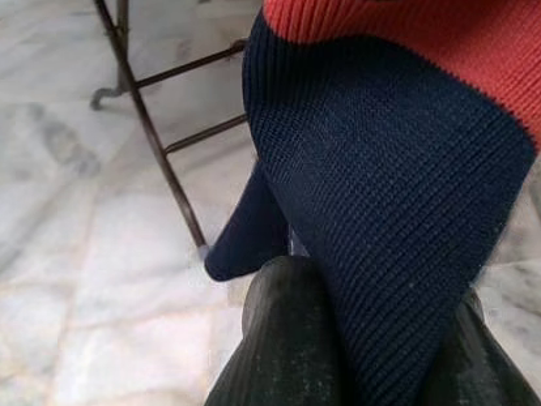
Q1. does the camera sit more than 12 centimetres from the point at column 418, row 21
[1] No
[2] Yes
A1. 1

Q2. How far off is the point at column 393, row 98 from whoever took this picture?
[1] 7 centimetres
[2] 14 centimetres
A2. 1

Q3. Compute the depth of the point at column 285, row 158 in camera coordinates.
[1] 8 centimetres
[2] 12 centimetres
[3] 3 centimetres
[4] 5 centimetres
A3. 1

Q4. Compared with the point at column 455, row 95, is the point at column 154, row 249 closer to the camera?
[1] Yes
[2] No
A4. 2

Q5. Give an estimate of the distance between the point at column 413, row 175 and the point at column 418, row 21. A rough figure will do.
A5. 2 centimetres

